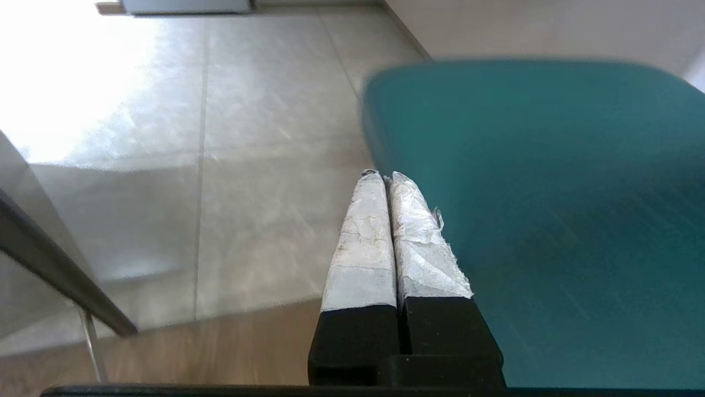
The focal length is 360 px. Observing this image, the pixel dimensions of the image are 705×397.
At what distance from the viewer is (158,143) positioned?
1.169 metres

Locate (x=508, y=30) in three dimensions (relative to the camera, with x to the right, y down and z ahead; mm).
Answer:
(453, -508, 1048)

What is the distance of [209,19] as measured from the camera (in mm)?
1785

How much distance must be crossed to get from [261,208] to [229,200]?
97 mm

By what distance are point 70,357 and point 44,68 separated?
4.076 feet

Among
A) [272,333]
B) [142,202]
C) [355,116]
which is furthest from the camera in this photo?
[355,116]

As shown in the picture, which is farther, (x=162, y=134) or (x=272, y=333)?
(x=162, y=134)

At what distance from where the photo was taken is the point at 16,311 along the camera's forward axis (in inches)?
30.58

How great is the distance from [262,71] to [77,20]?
96.4 centimetres

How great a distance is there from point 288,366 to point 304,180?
553 millimetres

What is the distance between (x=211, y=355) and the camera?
0.756m

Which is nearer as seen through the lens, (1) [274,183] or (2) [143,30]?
(1) [274,183]

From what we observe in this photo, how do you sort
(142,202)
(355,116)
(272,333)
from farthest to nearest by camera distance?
(355,116) > (142,202) > (272,333)

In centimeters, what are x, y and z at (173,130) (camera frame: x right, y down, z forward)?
(-61.4, -25.0, 121.6)

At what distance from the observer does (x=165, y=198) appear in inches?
40.24

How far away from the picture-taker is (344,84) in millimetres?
1503

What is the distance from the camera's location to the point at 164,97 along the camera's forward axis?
1.334 metres

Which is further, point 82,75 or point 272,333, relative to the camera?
point 82,75

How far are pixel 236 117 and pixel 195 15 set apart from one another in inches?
35.30

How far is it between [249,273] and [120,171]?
0.550 m

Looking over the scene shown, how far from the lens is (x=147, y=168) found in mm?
1090

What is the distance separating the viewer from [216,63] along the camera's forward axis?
1.524 meters

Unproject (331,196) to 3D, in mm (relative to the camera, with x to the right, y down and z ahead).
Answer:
(-66, -24, 1087)
